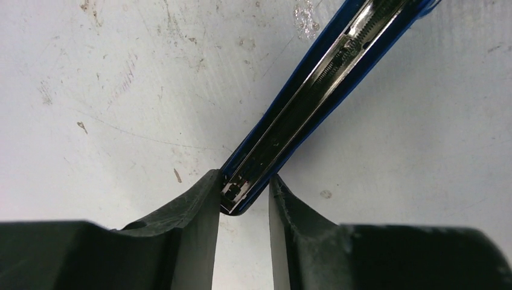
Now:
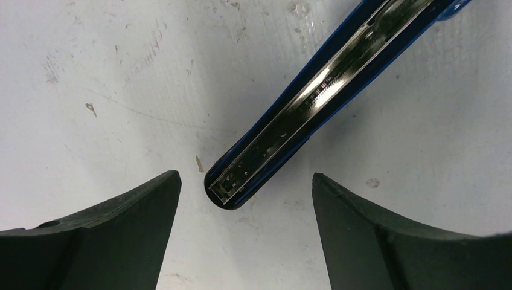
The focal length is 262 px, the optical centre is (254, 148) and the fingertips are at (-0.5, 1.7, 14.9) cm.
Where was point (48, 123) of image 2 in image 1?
[47, 138]
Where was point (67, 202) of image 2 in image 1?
[72, 206]
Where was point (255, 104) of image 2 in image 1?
[218, 125]
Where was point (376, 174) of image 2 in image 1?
[328, 187]
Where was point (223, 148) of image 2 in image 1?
[196, 161]
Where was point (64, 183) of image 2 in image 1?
[67, 191]
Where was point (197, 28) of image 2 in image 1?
[162, 59]
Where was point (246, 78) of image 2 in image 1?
[208, 103]
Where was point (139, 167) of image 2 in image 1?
[127, 177]
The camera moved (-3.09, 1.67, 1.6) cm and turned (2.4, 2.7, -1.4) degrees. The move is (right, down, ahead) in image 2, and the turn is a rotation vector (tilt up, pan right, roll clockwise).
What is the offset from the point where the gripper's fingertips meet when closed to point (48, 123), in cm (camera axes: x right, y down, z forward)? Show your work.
Same point in image 1: (47, 138)
Lens distortion: small
With the camera's turn undone = (47, 138) rotated by (-2.4, -2.7, 1.4) degrees = (27, 143)
Parallax in x = 27 - 48 = -21 px
Pixels from centre = 27 - 254 = -227 px
Depth = (focal length · move right - pixels from centre · move ahead) / parallax = (262 · (-3.09) - (-227) · 1.6) / (-21) = (-809.58 - (-363.2)) / (-21) = -446.38 / (-21) = 21.3 cm
Right of the camera ≈ -17.0 cm
Down from the camera ≈ -2.0 cm
From the fingertips = (right, down, depth) - fingertips = (-17.0, -2.0, 21.3) - (-0.5, 1.7, 14.9) = (-16.5, -3.7, 6.4) cm
If I closed now, would that point be between the fingertips? no
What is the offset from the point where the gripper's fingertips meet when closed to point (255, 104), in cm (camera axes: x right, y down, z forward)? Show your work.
Same point in image 1: (218, 125)
Lens distortion: small
With the camera's turn undone = (218, 125) rotated by (-2.4, -2.7, 1.4) degrees = (206, 135)
Parallax in x = 206 - 255 = -49 px
Pixels from centre = 206 - 254 = -48 px
Depth = (focal length · move right - pixels from centre · move ahead) / parallax = (262 · (-3.09) - (-48) · 1.6) / (-49) = (-809.58 - (-76.8)) / (-49) = -732.78 / (-49) = 15.0 cm
Right of the camera = (x - centre x) · depth / focal length = (255 - 254) · 15.0 / 262 = 0.1 cm
Down from the camera = (y - centre y) · depth / focal length = (104 - 148) · 15.0 / 262 = -2.5 cm
From the fingertips = (right, down, depth) - fingertips = (0.1, -2.5, 15.0) - (-0.5, 1.7, 14.9) = (0.6, -4.2, 0.1) cm
If I closed now, would that point be between the fingertips? no
